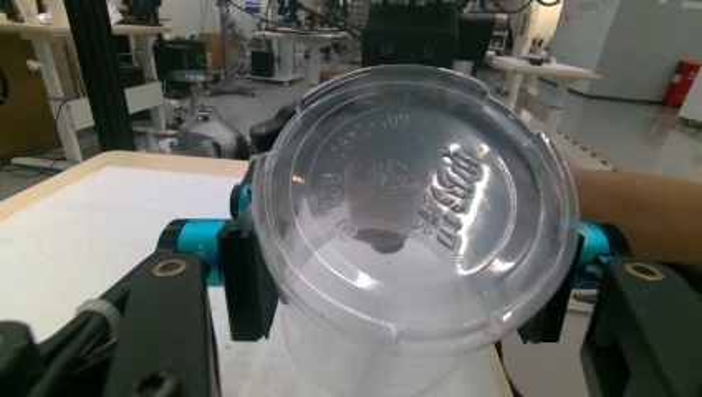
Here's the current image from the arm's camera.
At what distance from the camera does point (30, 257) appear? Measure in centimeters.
34.5
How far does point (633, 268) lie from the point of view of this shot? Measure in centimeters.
7.3
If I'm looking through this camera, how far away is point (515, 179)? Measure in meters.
0.089
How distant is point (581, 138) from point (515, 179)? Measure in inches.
160.9
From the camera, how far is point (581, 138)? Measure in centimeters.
348.0
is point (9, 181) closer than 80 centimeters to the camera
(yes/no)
No.
